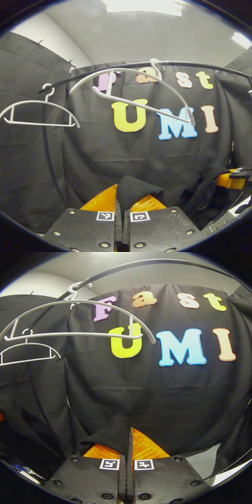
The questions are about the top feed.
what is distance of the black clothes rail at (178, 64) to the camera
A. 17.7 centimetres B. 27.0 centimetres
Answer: B
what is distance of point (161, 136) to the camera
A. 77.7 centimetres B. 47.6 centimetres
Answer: A
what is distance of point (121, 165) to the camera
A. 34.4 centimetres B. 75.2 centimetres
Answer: B
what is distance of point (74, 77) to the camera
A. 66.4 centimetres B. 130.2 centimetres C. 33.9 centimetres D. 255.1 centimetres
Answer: C
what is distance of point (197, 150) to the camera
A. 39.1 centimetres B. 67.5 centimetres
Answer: B
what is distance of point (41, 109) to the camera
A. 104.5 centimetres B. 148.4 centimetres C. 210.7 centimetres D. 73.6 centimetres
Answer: D
